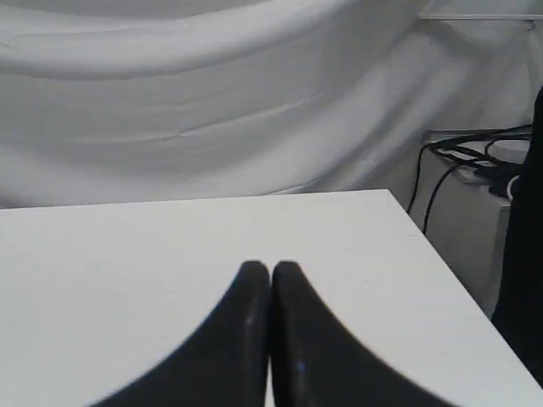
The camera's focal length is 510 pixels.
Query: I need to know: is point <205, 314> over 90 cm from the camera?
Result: no
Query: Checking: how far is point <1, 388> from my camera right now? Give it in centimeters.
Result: about 38.5 cm
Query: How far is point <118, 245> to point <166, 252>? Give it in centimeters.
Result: about 5.8 cm
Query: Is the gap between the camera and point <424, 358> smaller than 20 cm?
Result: no
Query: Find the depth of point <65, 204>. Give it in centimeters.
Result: about 113.5 cm
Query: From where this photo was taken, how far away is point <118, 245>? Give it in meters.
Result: about 0.551 m
